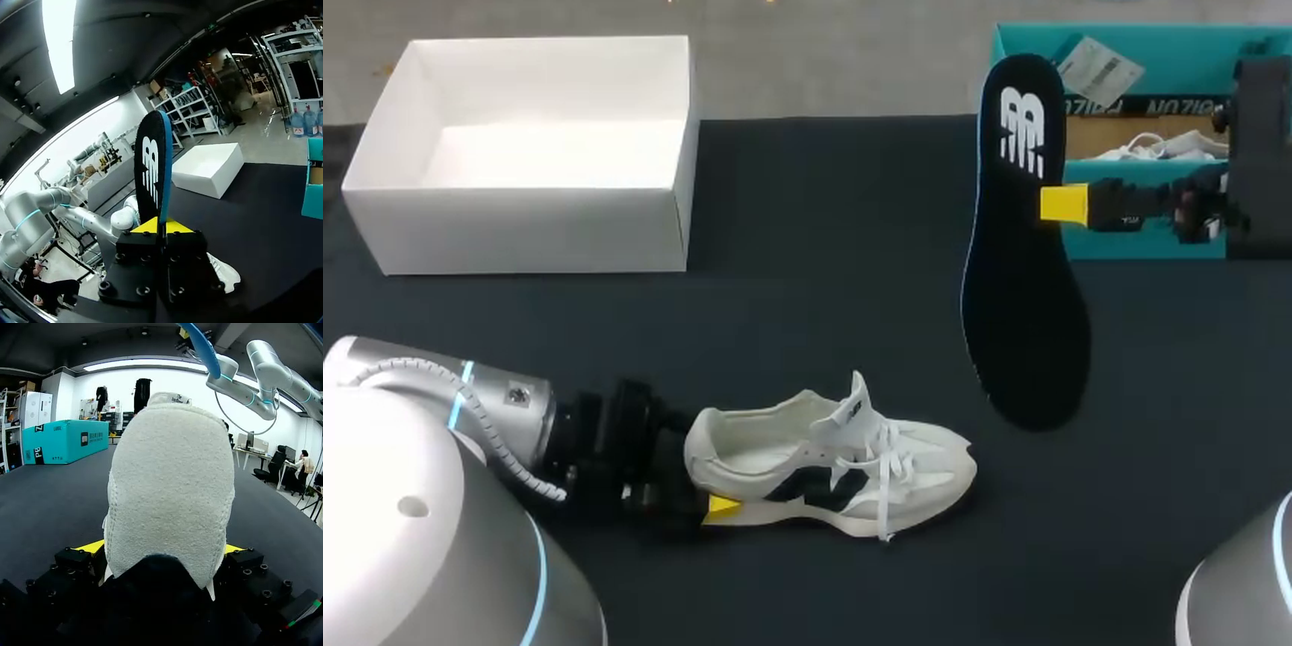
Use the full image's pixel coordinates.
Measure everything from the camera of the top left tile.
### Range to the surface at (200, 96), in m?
3.223 m

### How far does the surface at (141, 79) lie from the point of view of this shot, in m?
4.674 m

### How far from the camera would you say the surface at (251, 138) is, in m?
2.425 m

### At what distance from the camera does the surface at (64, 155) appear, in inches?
152.8 in

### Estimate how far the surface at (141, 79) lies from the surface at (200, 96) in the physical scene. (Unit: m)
2.676 m

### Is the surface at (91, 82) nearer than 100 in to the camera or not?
no

